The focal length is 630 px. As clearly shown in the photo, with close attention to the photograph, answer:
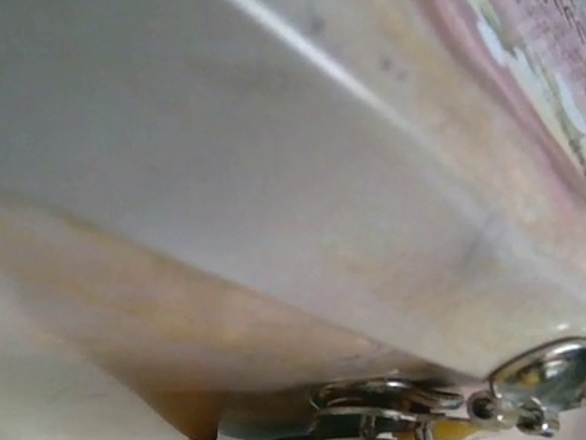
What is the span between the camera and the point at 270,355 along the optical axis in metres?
0.066

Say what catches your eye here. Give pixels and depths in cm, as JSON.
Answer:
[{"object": "metal clasp", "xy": [567, 370], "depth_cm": 6.3}]

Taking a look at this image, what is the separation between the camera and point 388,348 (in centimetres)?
6.4

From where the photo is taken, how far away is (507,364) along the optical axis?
0.065 meters

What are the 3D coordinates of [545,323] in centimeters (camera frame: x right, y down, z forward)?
(2.4, 1.0, 5.9)

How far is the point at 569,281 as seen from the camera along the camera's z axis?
0.174 ft

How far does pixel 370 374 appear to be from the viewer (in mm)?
71

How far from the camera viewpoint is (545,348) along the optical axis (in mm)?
63

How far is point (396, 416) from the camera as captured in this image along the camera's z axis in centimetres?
7.0

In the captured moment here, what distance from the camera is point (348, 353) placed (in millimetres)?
66
